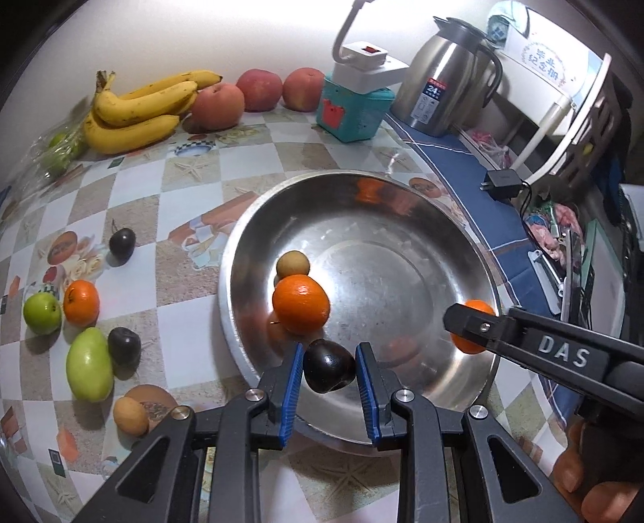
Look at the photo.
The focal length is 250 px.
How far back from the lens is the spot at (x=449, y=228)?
I'd say 225 millimetres.
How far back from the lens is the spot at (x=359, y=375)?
I'd say 104 millimetres.
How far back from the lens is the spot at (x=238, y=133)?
I'd say 263 millimetres.
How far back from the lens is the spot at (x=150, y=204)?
I'd say 189 millimetres.
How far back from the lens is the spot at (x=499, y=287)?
I'd say 246 millimetres.
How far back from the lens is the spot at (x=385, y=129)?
I'd say 355 millimetres.
